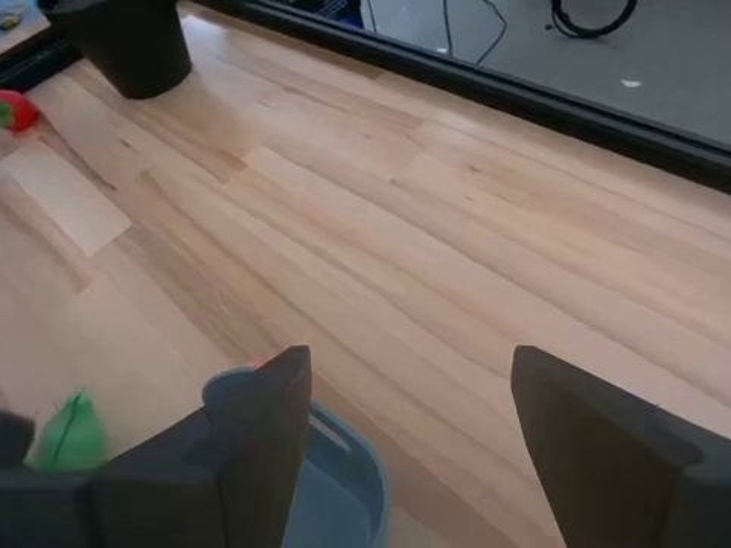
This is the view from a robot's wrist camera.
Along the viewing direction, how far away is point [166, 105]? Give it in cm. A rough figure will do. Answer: 49 centimetres
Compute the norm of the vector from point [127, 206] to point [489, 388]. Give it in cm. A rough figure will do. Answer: 32 centimetres
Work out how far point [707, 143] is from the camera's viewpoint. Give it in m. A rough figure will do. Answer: 0.31 metres
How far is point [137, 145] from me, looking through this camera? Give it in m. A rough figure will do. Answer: 0.45 metres
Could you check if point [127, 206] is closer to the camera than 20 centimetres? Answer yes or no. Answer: no
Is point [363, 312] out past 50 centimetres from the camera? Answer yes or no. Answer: no
